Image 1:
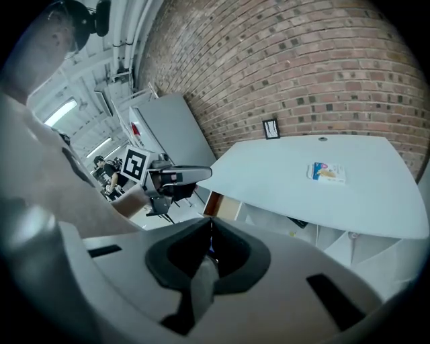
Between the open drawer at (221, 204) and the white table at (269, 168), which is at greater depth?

open drawer

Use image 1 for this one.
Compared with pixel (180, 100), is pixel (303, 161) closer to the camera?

Yes

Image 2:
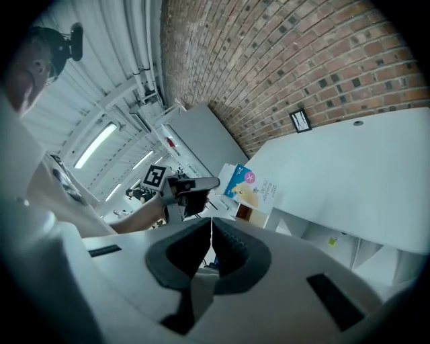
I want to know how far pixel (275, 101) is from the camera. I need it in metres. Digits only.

0.58

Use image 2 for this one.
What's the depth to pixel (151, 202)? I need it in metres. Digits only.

0.22

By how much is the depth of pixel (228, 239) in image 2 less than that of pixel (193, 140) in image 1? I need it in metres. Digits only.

1.03

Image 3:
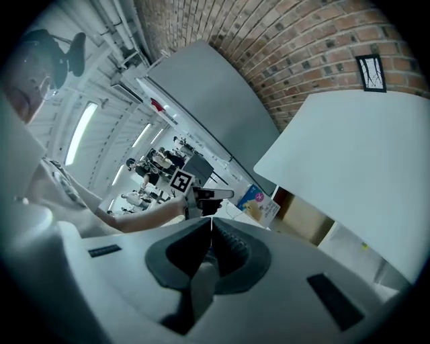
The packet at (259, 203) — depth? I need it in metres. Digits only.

0.29

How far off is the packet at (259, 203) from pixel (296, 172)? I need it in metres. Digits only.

0.15

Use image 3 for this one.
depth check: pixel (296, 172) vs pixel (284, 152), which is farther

pixel (284, 152)

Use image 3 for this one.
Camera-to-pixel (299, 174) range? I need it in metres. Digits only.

0.25

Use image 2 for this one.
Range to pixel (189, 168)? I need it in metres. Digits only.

1.57

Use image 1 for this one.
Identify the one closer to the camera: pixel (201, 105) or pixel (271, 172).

pixel (271, 172)

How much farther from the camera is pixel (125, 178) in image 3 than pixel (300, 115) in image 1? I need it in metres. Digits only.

3.24

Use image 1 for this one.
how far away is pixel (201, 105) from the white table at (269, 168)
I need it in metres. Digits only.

0.93

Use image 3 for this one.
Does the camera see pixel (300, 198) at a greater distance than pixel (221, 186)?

No

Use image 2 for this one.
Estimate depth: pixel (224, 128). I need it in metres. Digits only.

1.15

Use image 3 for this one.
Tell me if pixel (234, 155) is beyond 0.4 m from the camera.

Yes

